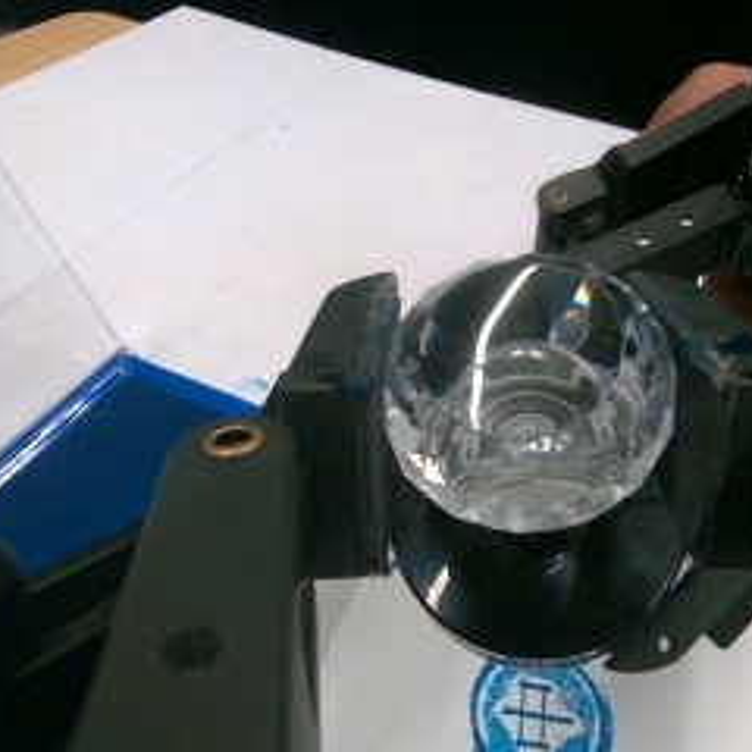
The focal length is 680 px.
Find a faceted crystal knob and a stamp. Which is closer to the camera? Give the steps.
Faceted crystal knob: at (531, 377), depth ~ 8.6 cm
Stamp: at (537, 706), depth ~ 20.1 cm
Depths: 8.6 < 20.1
Answer: faceted crystal knob
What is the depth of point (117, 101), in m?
0.42
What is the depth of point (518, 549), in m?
0.10
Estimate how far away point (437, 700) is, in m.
0.20
